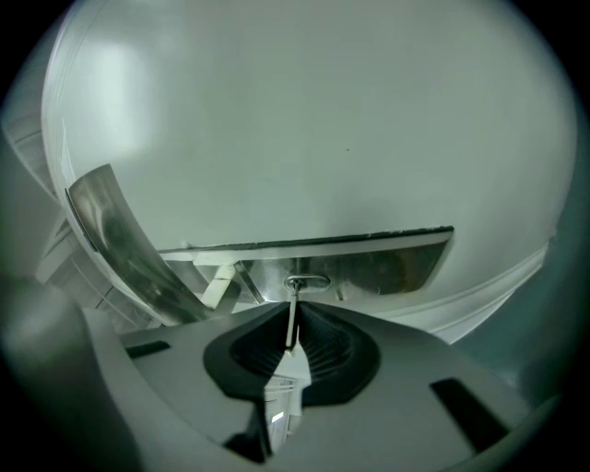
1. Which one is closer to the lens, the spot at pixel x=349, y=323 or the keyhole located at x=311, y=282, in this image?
spot at pixel x=349, y=323
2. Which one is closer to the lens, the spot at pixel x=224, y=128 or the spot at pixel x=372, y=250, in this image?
spot at pixel x=224, y=128
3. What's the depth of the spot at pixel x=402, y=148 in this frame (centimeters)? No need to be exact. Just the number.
7
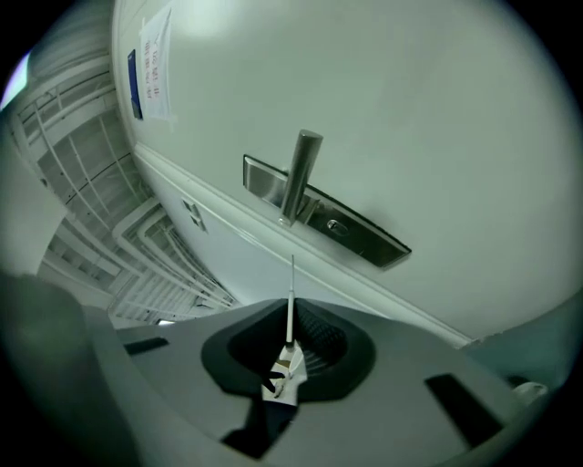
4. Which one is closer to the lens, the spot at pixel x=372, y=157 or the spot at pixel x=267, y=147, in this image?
spot at pixel x=372, y=157
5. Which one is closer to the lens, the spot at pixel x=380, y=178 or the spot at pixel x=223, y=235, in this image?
spot at pixel x=380, y=178
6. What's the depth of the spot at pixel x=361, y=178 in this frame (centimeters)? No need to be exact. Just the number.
16
